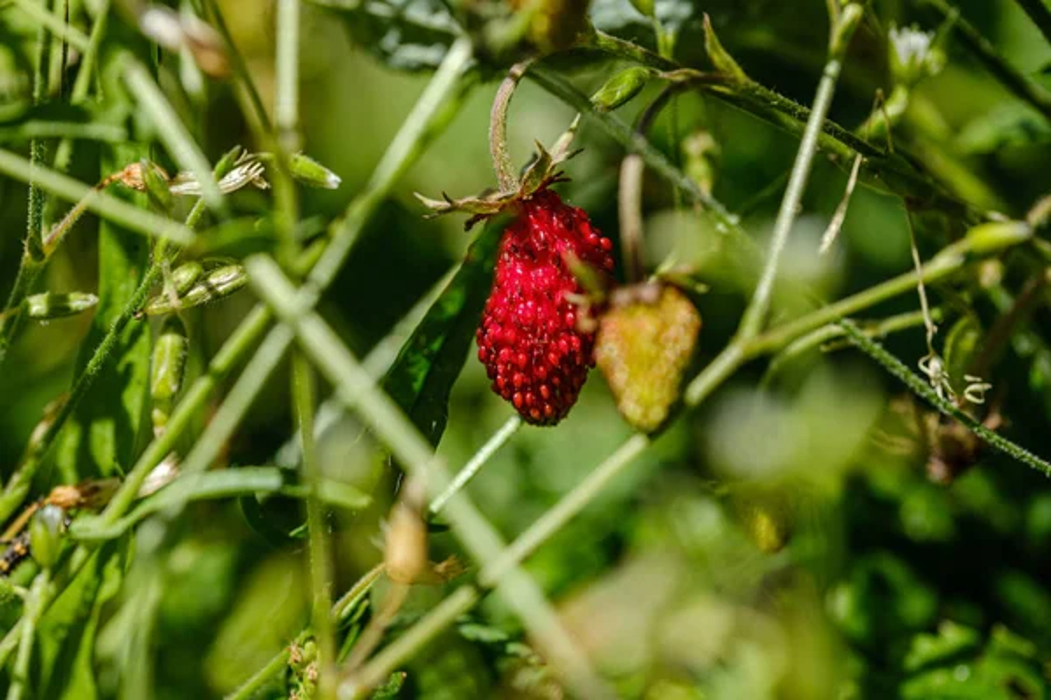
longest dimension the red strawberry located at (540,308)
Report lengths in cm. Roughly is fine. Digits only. 2
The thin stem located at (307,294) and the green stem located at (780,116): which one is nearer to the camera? thin stem
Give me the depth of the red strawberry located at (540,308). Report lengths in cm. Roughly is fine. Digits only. 14
